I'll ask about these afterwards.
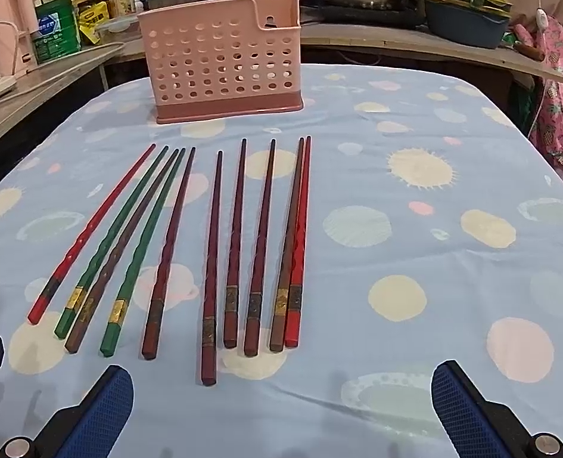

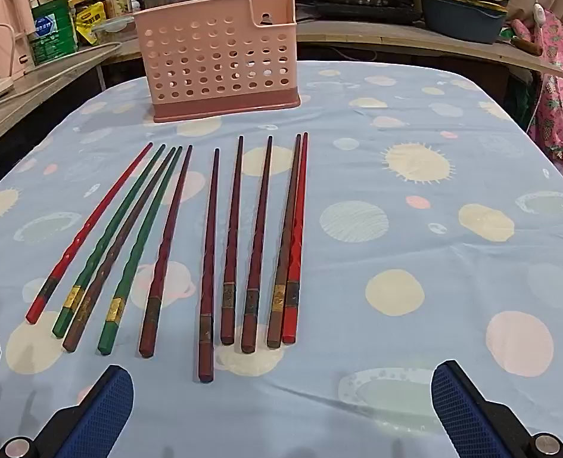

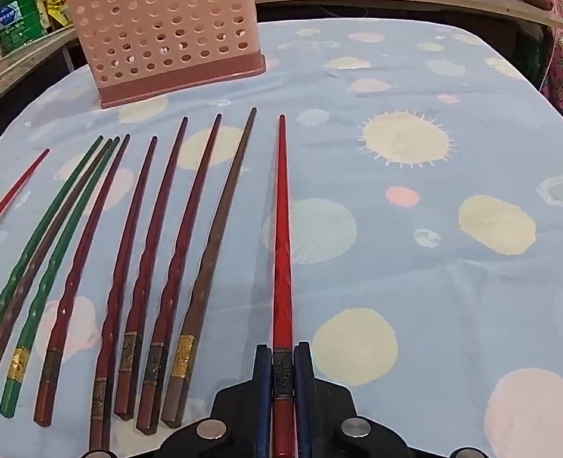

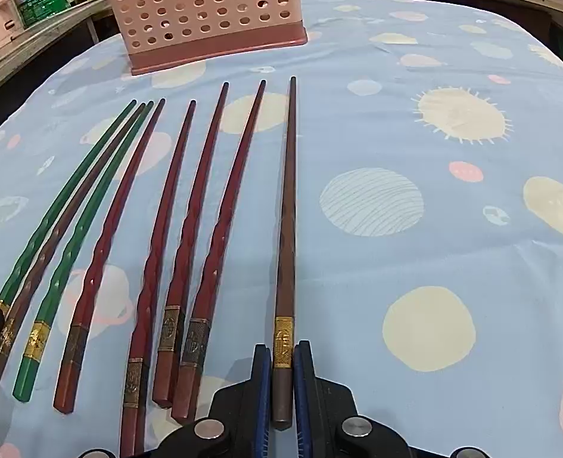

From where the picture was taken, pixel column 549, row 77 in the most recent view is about 25.7cm away.
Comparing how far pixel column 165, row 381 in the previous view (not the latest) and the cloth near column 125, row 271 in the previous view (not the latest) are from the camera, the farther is the cloth near column 125, row 271 in the previous view (not the latest).
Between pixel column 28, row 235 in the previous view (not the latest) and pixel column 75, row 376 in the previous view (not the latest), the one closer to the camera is pixel column 75, row 376 in the previous view (not the latest).
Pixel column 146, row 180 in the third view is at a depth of 24.4cm.
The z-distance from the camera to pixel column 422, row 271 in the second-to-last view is 16.4cm.
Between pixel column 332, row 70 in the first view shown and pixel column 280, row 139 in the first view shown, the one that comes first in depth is pixel column 280, row 139 in the first view shown.
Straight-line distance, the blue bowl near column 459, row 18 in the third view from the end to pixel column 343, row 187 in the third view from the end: 72.9cm.
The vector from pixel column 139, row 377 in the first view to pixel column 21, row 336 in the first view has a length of 10.5cm.
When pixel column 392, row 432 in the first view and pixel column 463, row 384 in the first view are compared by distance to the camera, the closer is pixel column 463, row 384 in the first view.
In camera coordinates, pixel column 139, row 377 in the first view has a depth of 17.9cm.
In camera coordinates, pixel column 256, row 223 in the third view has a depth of 20.0cm.
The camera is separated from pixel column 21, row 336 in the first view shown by 20.0cm.
